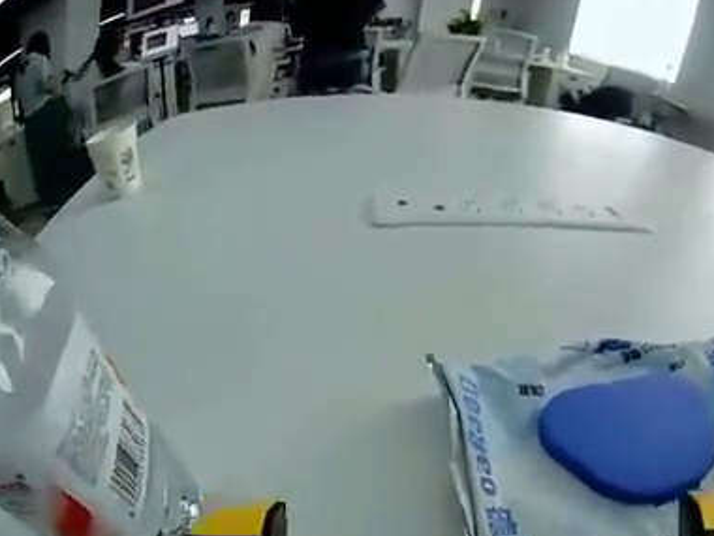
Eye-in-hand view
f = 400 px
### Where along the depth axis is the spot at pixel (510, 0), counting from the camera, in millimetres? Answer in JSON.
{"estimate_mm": 4107}

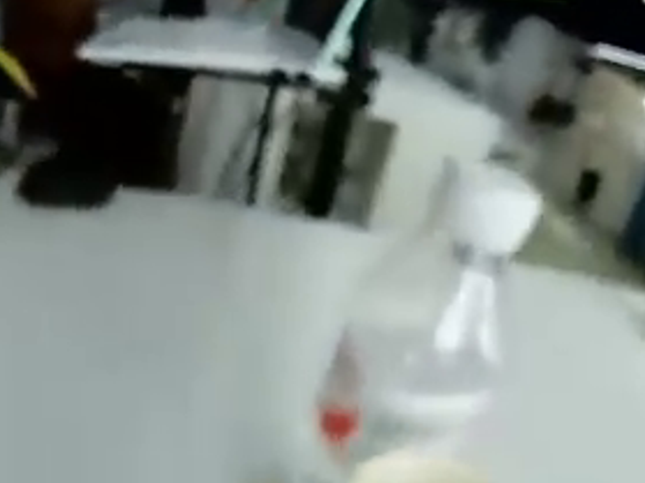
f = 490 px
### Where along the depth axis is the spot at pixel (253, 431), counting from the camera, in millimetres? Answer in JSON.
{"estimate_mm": 248}

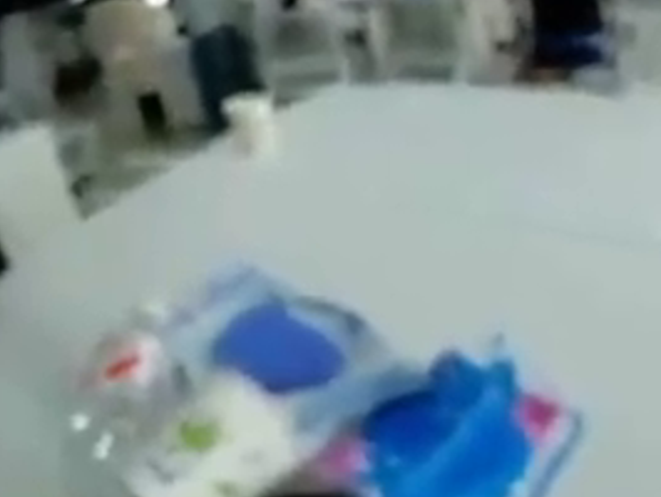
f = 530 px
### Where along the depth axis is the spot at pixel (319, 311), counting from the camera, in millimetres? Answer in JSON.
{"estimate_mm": 408}

